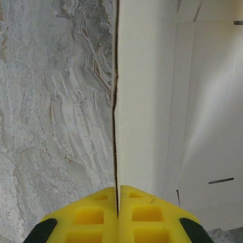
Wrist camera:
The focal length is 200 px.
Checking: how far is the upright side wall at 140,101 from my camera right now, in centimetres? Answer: About 24.3 centimetres.
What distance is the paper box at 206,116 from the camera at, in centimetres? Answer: About 25.5 centimetres.
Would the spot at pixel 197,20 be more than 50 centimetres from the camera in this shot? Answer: No.
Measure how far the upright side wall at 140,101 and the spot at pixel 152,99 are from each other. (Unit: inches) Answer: About 0.6 inches.
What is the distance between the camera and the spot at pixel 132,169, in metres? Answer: About 0.252 metres.
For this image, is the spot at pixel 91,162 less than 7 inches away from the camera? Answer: No.
